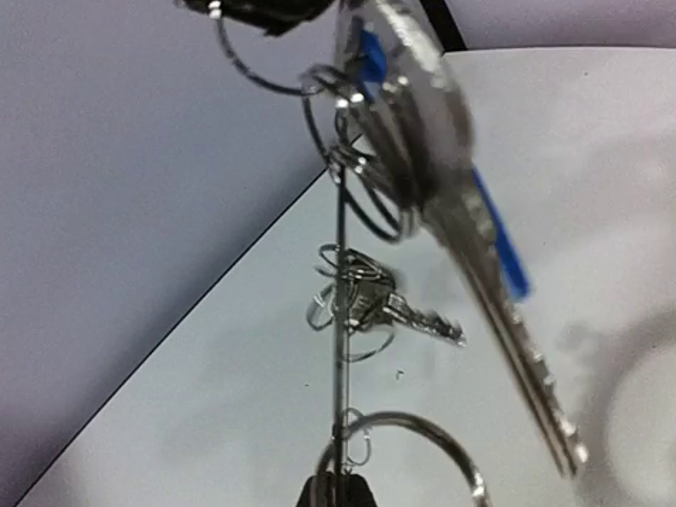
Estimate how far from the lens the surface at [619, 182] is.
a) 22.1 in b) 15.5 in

b

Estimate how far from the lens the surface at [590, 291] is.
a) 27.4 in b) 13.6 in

b

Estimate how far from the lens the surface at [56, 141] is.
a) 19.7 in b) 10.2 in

a

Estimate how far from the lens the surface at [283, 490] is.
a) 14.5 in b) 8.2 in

a

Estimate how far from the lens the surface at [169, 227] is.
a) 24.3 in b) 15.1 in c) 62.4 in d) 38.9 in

a

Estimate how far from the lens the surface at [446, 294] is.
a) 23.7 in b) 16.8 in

b

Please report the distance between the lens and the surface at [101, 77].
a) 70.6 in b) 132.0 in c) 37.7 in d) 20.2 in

d

